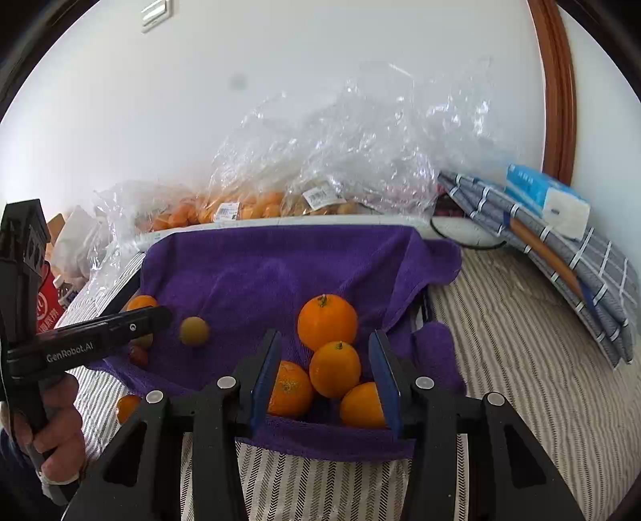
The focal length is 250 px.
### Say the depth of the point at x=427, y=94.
I'd say 198 millimeters.

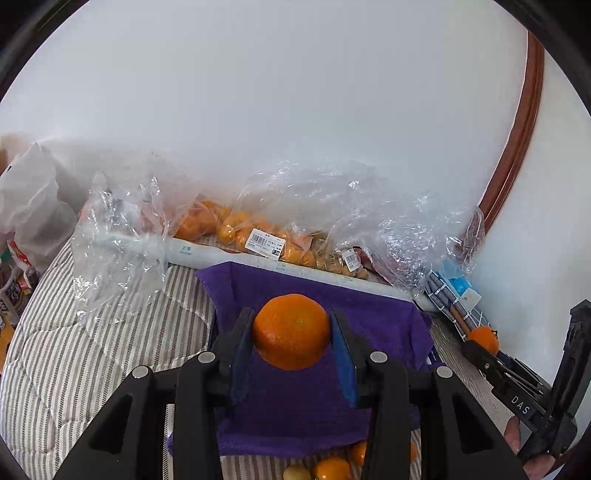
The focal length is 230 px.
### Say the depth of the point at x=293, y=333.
I'd say 100 millimeters.

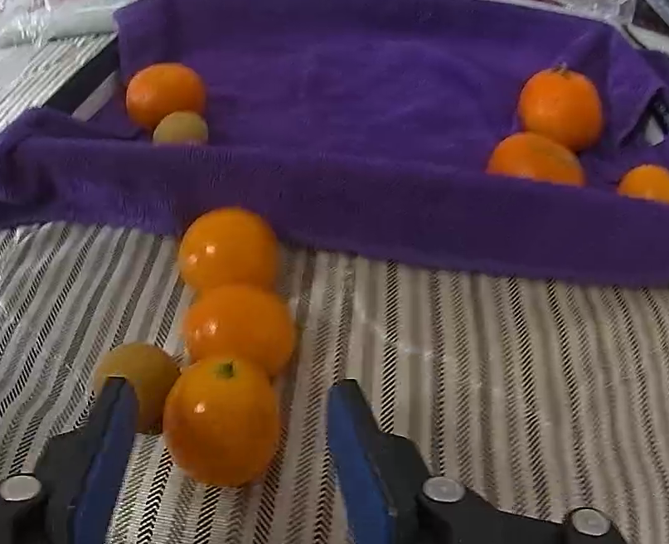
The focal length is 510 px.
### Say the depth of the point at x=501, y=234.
I'd say 179 millimeters.

